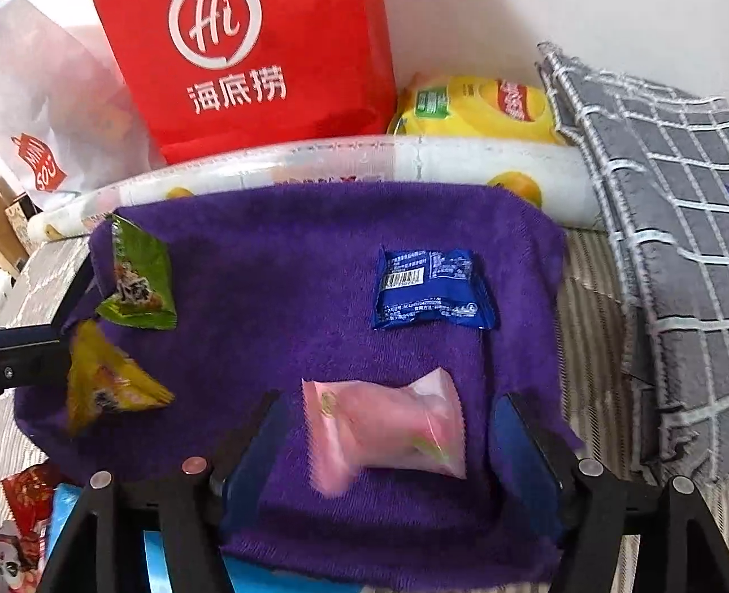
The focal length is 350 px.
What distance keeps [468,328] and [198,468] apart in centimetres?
13.8

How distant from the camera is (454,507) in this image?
0.122 meters

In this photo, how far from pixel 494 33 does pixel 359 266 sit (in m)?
0.264

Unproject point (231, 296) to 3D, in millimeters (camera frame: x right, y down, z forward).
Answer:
(-86, -1, 214)

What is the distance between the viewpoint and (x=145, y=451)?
0.521 feet

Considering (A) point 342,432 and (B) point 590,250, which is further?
(B) point 590,250

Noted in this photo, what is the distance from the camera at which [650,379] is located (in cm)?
12.3

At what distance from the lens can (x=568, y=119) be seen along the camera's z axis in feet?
0.713

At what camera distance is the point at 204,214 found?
0.238 metres

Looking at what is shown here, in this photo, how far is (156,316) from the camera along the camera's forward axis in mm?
204

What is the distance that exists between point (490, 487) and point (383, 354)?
83 mm

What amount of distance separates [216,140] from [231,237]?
0.344 feet

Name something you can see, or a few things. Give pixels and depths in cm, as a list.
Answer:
- purple towel (284, 283): 21.2 cm

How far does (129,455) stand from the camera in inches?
6.18

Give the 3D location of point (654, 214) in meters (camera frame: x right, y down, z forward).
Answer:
(0.141, -0.042, 0.123)

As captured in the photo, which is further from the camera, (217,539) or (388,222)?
(388,222)

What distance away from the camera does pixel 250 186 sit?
8.93 inches
